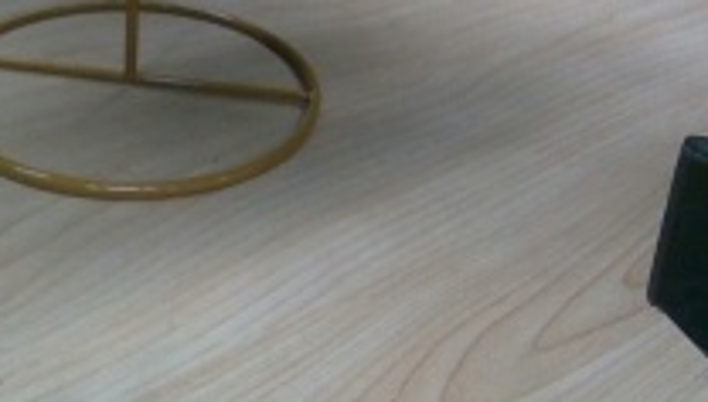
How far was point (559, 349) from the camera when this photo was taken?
22.6 centimetres

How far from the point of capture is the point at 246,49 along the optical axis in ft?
1.125

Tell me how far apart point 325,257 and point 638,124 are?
179 mm

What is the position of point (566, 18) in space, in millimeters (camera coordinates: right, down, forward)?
(120, -105, 439)

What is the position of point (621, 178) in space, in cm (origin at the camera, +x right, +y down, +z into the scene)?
(10.2, -1.0, 30.7)

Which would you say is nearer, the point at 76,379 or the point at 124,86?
the point at 76,379

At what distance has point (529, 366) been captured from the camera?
0.219 metres

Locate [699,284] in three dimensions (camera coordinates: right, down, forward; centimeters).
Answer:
(3.9, 0.9, 9.3)

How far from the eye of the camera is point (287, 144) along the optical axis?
27.8 cm

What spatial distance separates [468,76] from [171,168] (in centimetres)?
16.2

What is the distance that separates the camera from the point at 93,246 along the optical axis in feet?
0.730

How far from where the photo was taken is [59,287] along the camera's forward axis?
207 millimetres

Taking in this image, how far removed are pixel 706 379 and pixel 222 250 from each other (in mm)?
142

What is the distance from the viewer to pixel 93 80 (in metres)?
0.299

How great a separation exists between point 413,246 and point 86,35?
0.189 meters

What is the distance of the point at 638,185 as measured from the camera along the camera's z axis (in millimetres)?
306

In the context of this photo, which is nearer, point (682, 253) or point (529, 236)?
point (682, 253)

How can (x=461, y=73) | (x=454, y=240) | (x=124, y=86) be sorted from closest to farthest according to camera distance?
(x=454, y=240)
(x=124, y=86)
(x=461, y=73)

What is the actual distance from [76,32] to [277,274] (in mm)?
179

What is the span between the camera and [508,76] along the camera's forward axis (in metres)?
0.367

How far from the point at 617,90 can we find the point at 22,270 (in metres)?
0.287

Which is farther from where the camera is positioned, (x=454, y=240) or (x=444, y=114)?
(x=444, y=114)

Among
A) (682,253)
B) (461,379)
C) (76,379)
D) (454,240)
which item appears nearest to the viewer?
(682,253)
